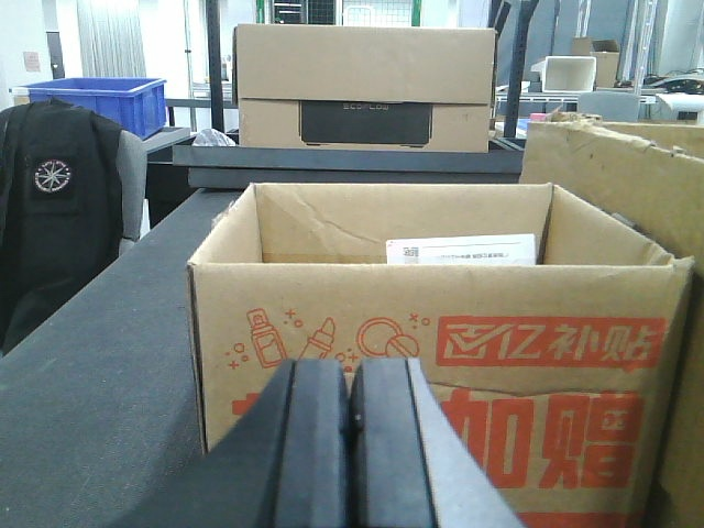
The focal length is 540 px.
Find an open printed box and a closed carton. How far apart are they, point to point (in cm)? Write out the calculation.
Open printed box: at (440, 341), depth ~ 22.6 cm
Closed carton: at (364, 84), depth ~ 97.6 cm
Difference across the image ~ 32.2 cm
Depth difference = 97.6 - 22.6 = 75.0 cm
Distance = sqrt(difference across the image**2 + depth difference**2) = sqrt(32.2**2 + 75.0**2) = 81.6 cm
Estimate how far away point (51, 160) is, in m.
1.06
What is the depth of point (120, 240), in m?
1.15
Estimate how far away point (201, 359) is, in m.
0.23
